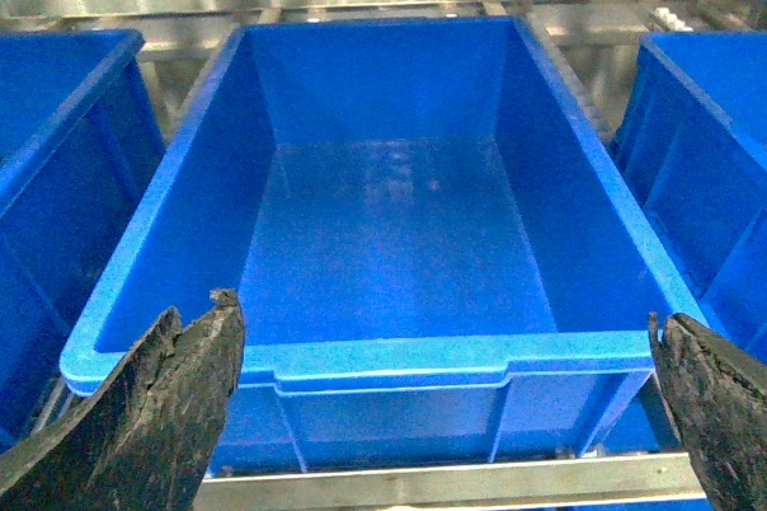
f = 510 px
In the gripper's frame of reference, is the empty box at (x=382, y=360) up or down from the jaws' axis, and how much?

Down: 0.128 m.

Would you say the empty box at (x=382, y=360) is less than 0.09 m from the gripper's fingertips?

No.

